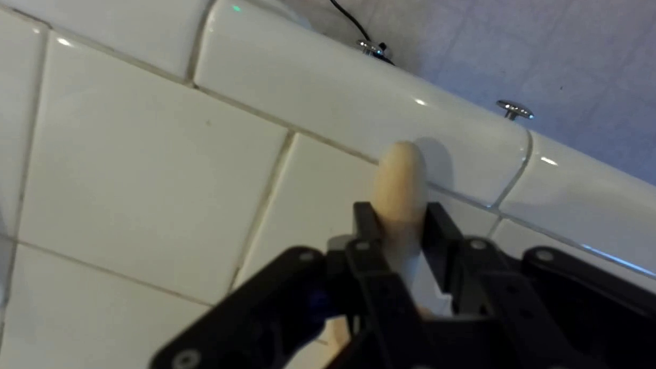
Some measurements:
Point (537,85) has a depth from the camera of 110.8 centimetres.
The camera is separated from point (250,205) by 19.6 centimetres.
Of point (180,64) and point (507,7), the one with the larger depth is point (507,7).
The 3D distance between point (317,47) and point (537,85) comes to 113.4 centimetres.
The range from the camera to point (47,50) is 17.0 centimetres.
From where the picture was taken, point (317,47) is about 17.1 centimetres away.
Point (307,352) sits 22.7 centimetres from the camera.
